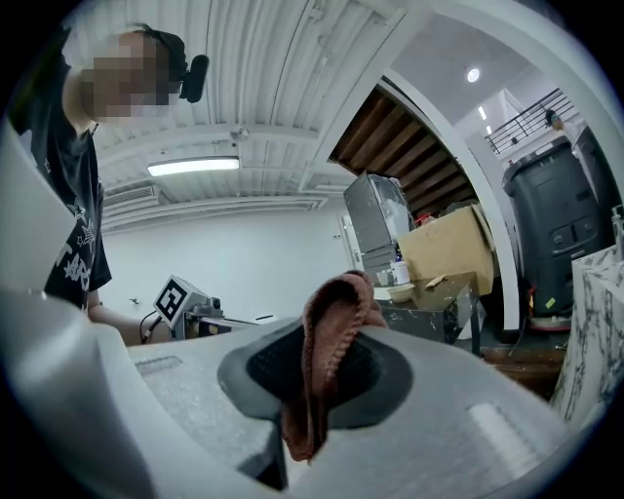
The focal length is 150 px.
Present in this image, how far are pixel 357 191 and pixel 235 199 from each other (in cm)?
209.6

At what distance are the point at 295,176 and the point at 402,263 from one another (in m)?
2.513

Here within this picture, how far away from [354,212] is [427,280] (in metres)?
1.187

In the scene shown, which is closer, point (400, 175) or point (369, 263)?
point (369, 263)

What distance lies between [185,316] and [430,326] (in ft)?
1.934

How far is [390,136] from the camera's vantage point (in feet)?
5.299

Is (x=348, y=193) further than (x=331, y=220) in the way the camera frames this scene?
No

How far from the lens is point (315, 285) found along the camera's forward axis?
295.5cm

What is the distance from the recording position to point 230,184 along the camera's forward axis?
7.907ft

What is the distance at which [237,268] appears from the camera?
2.530 m

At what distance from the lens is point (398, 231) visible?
1.313 meters

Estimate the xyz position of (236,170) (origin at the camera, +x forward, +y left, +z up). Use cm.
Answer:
(213.6, 130.3, 126.8)

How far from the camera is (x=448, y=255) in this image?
0.679m

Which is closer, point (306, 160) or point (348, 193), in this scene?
point (348, 193)

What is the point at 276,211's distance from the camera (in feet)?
10.196

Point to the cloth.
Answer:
(330, 331)

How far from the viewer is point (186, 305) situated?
16.4 cm

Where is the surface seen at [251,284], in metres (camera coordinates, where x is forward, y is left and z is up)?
(2.541, 1.166, -0.700)
